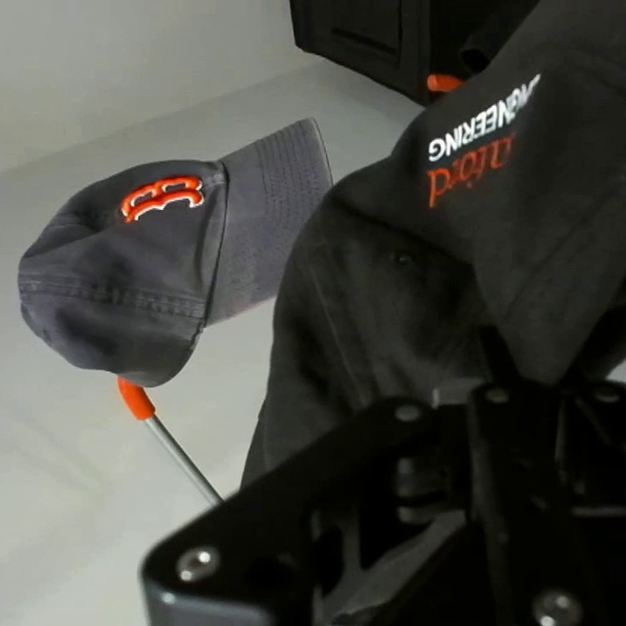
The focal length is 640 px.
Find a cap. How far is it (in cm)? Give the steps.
Position in the image: (155, 257)
Endpoints: (49, 345), (317, 130)
Size in the image = √((317 - 49)² + (345 - 130)²) = 344 px
Real size ≈ 20.9 cm
Distance from the camera = focal length × real size / size in the image = 640 × 20.9 / 344 = 38.9 cm
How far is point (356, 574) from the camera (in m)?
0.11
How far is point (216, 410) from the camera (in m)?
0.85
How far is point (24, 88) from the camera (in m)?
1.28
